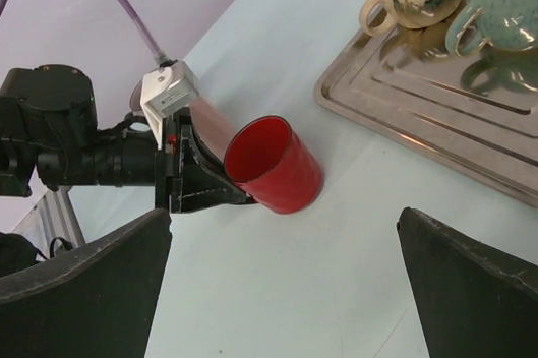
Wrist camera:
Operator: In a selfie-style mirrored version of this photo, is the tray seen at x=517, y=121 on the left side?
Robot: yes
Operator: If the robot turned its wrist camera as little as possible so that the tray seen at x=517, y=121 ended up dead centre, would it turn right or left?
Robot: right
